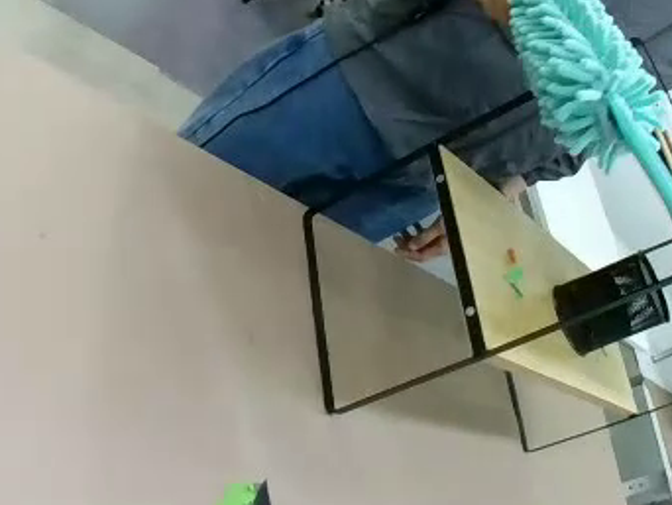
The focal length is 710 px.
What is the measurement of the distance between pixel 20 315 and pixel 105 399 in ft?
0.253

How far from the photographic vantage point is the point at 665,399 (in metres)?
2.139

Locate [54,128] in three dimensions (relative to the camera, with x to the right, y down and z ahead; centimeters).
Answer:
(-20.8, -9.1, 49.1)

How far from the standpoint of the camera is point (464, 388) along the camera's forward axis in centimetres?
82.5

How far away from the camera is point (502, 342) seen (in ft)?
1.805

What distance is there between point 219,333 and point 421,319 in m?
0.326

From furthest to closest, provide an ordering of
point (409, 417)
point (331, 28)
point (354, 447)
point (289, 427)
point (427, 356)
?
point (331, 28), point (427, 356), point (409, 417), point (354, 447), point (289, 427)

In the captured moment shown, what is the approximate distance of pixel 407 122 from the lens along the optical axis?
92.6 cm

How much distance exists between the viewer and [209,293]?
1.830 ft

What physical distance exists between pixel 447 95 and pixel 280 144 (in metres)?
0.240

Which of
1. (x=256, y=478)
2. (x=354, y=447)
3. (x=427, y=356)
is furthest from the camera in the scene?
(x=427, y=356)

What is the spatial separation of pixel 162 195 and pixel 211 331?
114 mm

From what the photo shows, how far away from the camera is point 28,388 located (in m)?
0.397

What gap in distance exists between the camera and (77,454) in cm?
40.5

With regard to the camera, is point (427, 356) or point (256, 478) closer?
point (256, 478)

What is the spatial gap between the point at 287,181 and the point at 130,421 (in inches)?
23.80

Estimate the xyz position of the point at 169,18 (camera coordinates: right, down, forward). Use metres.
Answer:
(-0.560, -0.769, 2.238)

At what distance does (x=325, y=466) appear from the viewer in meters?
0.576

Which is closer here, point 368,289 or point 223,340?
point 223,340

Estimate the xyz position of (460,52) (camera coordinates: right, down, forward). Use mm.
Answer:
(150, -250, 853)

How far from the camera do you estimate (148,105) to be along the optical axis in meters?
1.990

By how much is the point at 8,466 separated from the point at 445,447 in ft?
1.612

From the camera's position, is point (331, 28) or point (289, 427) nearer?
point (289, 427)
